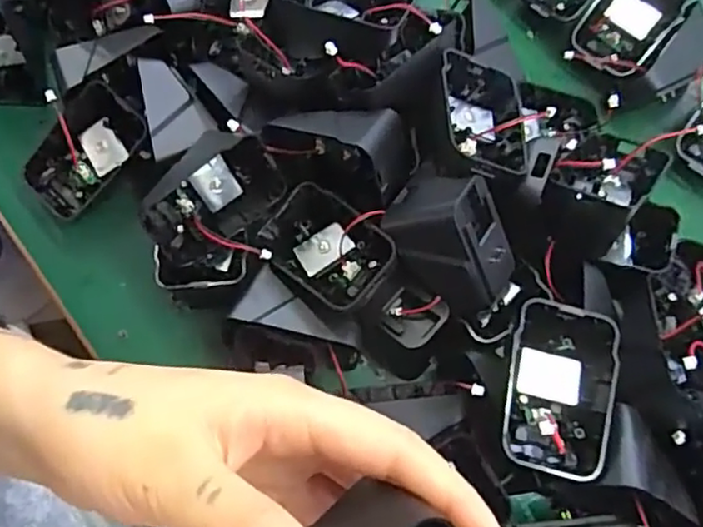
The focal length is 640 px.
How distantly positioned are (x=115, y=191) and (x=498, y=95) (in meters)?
0.214

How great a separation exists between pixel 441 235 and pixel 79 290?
19.7 cm

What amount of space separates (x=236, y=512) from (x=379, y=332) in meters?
0.173

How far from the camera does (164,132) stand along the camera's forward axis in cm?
32.3

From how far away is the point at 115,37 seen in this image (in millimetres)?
342

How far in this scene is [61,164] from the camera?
0.346 m

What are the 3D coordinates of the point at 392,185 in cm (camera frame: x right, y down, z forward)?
(2.0, -3.8, 31.0)

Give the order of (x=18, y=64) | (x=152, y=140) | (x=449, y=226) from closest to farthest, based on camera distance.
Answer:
(x=449, y=226) → (x=152, y=140) → (x=18, y=64)

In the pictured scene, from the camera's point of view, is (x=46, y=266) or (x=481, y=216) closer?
(x=481, y=216)

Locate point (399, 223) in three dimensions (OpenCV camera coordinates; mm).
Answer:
(22, -19, 303)

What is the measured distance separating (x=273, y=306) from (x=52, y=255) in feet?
0.453

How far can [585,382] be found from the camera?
0.293 metres

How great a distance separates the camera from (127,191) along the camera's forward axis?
35.3 cm

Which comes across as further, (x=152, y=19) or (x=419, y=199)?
(x=152, y=19)

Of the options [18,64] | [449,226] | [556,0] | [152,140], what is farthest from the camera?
[556,0]

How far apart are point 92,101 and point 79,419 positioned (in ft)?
0.680

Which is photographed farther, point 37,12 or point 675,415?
point 37,12

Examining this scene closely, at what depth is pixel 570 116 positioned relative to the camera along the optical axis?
0.368m

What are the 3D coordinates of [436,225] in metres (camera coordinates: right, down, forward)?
(0.038, -0.018, 0.291)

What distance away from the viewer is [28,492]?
1.090ft

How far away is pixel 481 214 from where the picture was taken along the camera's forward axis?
0.299 m

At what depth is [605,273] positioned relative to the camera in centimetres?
32.5

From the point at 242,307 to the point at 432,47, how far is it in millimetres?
158
